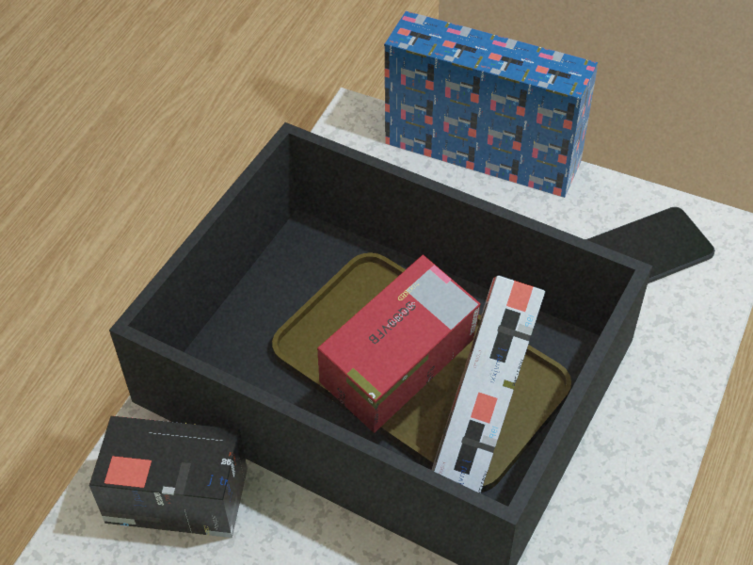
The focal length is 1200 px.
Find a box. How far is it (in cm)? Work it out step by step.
Location: (169, 476)
Edges: (94, 467), (243, 484)
Span in pixels = √((243 - 94)² + (484 - 467)²) = 150 px
Physical span ≈ 13.3 cm
Depth = focal length × physical span / span in pixels = 1200 × 13.3 / 150 = 106.4 cm
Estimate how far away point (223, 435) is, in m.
1.056
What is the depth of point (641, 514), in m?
1.083
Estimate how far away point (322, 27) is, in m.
2.600
